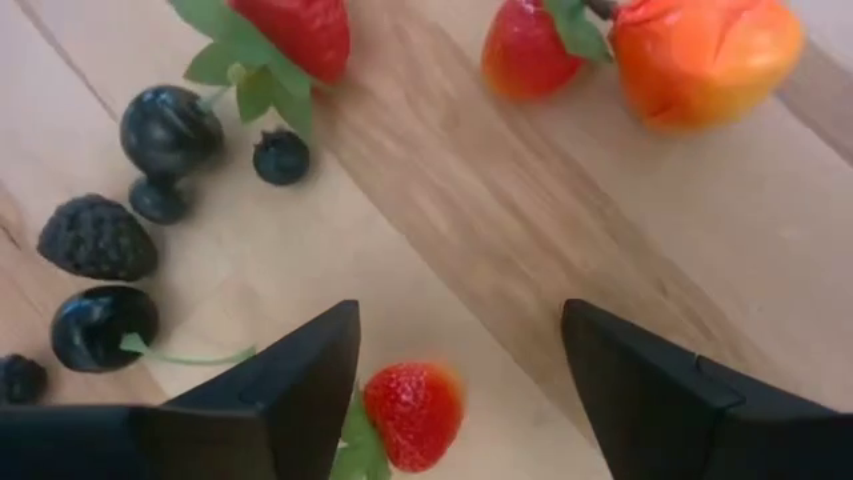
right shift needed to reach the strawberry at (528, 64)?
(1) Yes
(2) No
(1)
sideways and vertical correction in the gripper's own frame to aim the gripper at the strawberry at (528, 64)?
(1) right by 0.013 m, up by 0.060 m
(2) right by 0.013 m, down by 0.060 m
(1)
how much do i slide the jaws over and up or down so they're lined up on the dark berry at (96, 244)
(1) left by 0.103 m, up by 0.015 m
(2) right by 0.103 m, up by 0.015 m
(1)
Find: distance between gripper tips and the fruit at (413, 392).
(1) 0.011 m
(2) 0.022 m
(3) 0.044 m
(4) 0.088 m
(2)
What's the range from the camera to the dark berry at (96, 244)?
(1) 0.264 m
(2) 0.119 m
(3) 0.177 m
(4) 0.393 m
(2)
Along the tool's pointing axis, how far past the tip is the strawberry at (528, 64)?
0.012 m
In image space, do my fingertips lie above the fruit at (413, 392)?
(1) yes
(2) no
(1)
